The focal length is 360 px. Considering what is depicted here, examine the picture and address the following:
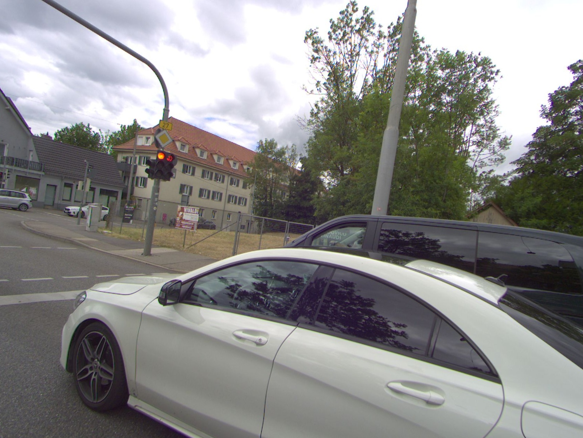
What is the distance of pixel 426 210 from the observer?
11687 mm

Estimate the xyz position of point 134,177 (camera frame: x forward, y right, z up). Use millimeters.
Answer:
(51017, -22193, 5626)

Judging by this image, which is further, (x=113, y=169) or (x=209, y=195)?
(x=209, y=195)

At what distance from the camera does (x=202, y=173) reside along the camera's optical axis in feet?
181

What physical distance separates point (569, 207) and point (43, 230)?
2605 centimetres

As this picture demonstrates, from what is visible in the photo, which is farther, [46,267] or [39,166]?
[39,166]

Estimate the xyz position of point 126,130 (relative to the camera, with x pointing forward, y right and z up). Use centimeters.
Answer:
(6207, -2816, 1454)

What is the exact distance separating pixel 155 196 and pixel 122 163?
21.6 feet

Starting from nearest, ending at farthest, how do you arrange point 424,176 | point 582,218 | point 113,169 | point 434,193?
point 434,193 < point 424,176 < point 582,218 < point 113,169

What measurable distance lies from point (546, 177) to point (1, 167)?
147 feet

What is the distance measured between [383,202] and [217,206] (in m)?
51.7

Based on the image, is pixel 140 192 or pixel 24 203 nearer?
pixel 24 203

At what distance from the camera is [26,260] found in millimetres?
8245

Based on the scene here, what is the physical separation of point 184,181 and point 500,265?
52130 millimetres

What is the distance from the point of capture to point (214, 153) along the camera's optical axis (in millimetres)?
58234

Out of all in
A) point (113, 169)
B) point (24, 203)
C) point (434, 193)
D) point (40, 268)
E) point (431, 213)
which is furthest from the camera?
point (113, 169)

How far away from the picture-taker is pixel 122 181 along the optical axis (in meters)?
49.3

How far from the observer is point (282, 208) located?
46.6m

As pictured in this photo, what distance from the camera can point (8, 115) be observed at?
122 ft

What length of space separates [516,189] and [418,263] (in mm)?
23270

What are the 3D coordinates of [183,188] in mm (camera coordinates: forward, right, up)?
(52546, -15684, 4187)

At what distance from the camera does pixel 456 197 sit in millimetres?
12417

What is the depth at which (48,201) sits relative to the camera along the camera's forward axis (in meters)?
37.7
